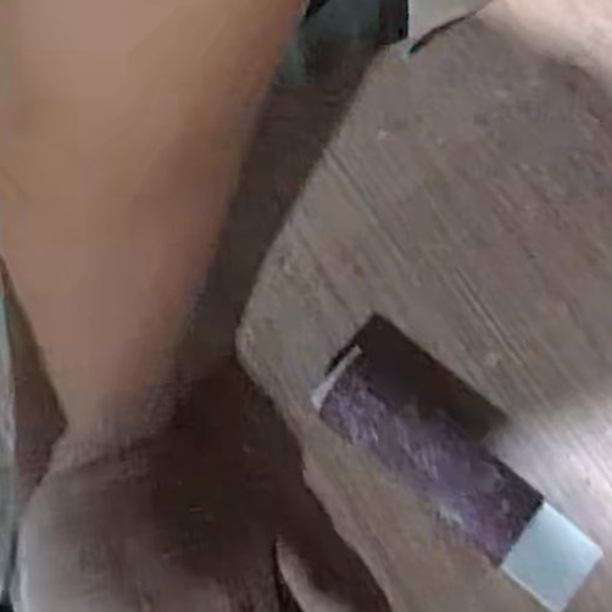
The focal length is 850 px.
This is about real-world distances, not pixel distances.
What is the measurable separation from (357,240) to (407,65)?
0.363 feet

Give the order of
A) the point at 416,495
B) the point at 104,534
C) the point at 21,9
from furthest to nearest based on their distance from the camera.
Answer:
1. the point at 416,495
2. the point at 104,534
3. the point at 21,9

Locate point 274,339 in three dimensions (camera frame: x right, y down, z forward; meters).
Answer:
(-0.013, 0.015, 0.399)

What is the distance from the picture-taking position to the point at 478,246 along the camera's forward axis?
0.409m

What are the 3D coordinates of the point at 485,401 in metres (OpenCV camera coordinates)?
(0.079, 0.042, 0.370)

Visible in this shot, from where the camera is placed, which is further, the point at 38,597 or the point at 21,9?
the point at 38,597

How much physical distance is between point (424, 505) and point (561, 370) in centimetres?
8.9

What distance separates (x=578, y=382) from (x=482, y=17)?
0.215m

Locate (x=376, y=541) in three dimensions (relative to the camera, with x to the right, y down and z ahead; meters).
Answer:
(0.030, 0.095, 0.355)

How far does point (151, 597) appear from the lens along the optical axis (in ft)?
0.984

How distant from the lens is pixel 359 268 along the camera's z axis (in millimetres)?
411

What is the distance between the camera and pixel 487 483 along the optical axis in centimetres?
34.2

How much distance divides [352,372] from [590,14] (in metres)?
0.260

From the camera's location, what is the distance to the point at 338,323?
1.310 ft

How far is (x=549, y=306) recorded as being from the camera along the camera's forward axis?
0.392 metres

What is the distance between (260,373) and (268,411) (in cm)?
1.9

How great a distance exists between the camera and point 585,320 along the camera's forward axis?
1.270ft

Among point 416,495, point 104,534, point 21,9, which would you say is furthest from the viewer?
point 416,495

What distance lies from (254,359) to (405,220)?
0.100m

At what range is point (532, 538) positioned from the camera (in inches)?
13.14

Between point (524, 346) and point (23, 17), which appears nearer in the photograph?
point (23, 17)

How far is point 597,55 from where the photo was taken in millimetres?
448

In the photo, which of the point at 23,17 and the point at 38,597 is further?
the point at 38,597
